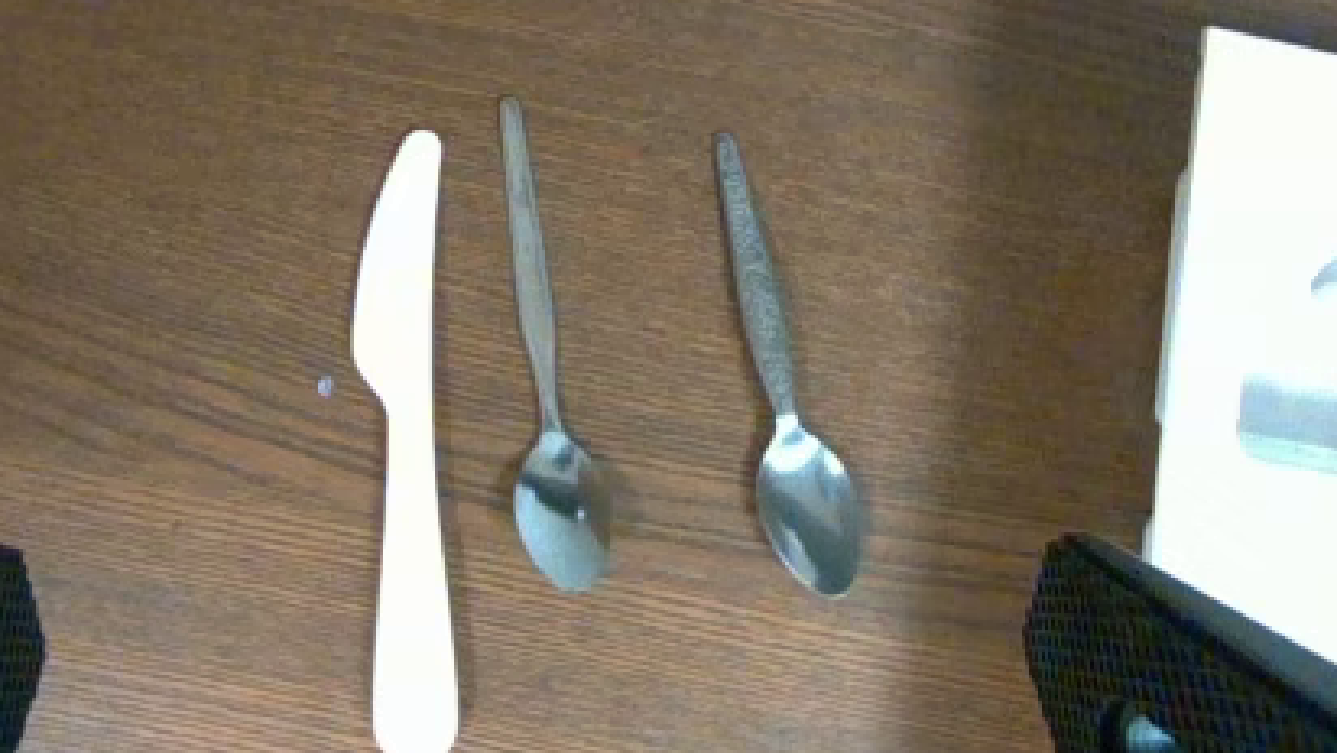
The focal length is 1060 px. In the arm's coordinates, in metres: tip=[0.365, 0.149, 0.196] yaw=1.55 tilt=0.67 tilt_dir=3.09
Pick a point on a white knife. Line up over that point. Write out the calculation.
White knife: at (391, 316)
Spot straight below the gripper: (522, 501)
Error right in the picture ≈ -0.038 m
Error up in the picture ≈ 0.051 m
Picture right, in the arm's axes = (cos(yaw), sin(yaw)) = (cos(1.55), sin(1.55)) = (0.021, 1.000)
Picture up, in the arm's axes = (-sin(yaw), cos(yaw)) = (-1.000, 0.021)
Move = error right × picture right + error up × picture up = -0.038 × (0.021, 1.000) + 0.051 × (-1.000, 0.021) = (-0.052, -0.037) m
Target = tip + move = (0.365, 0.149) + (-0.052, -0.037) = (0.313, 0.112) m
Length of the move = √((-0.052)² + (-0.037)²) = 0.064 m
Lined up already (within 0.02 m)? 0.064 ≥ 0.02, so no
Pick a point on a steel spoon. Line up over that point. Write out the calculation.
Steel spoon: at (809, 504)
Spot straight below the gripper: (522, 501)
Error right in the picture ≈ 0.081 m
Error up in the picture ≈ 0.000 m
Picture right, in the arm's axes = (cos(yaw), sin(yaw)) = (cos(1.55), sin(1.55)) = (0.021, 1.000)
Picture up, in the arm's axes = (-sin(yaw), cos(yaw)) = (-1.000, 0.021)
Move = error right × picture right + error up × picture up = 0.081 × (0.021, 1.000) + 0.000 × (-1.000, 0.021) = (0.002, 0.081) m
Target = tip + move = (0.365, 0.149) + (0.002, 0.081) = (0.367, 0.230) m
Length of the move = √(0.002² + 0.081²) = 0.081 m
Lined up already (within 0.02 m)? 0.081 ≥ 0.02, so no
